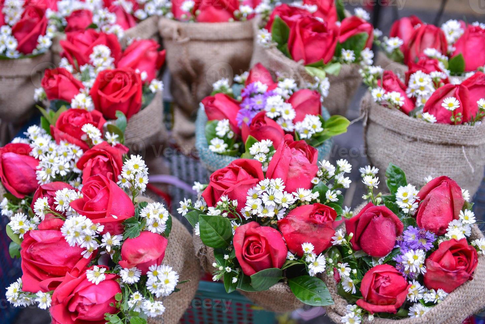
What's the distance from my viewpoint to the jute wrapping cone located at (202, 62)? Tell me briefly. -> That's 97.3 centimeters.
the depth at the bouquet of red roses located at (263, 117)? Tell me briefly. -> Around 73.8 centimeters.
Give me the difference in range between the teal basket located at (225, 160) and the green leaf located at (310, 291), the first being farther. Tell me briefly. -> Estimated 13.5 centimeters.
Tell me the distance between the camera and the flower bouquet located at (271, 225). Tell me briefly. -> Its depth is about 64.6 centimeters.
Which has the larger distance to the camera, the red rose located at (48, 259) or the surface at (429, 136)? Tell me briefly. -> The surface at (429, 136) is more distant.
